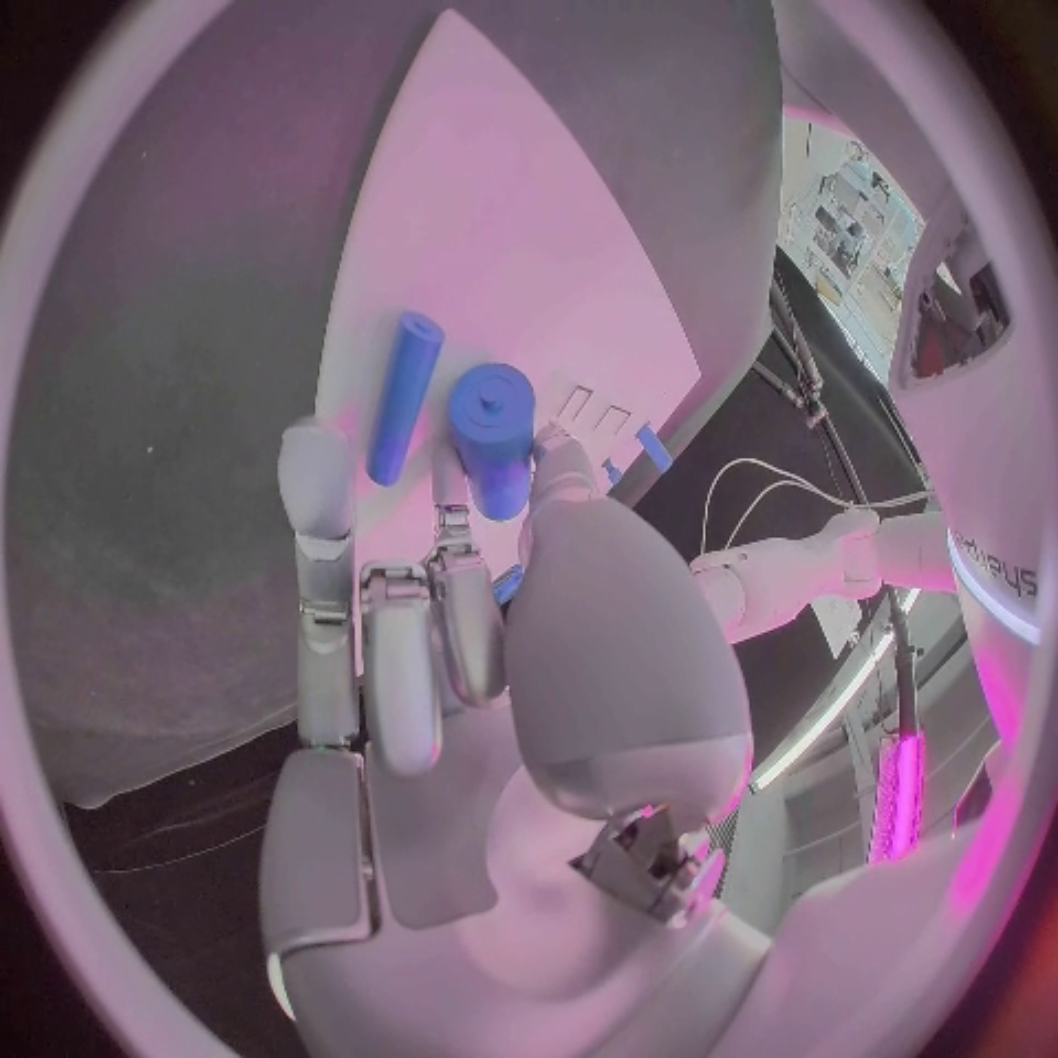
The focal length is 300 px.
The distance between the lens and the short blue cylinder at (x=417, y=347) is 7 cm.
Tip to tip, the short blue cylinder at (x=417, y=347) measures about 5 cm.
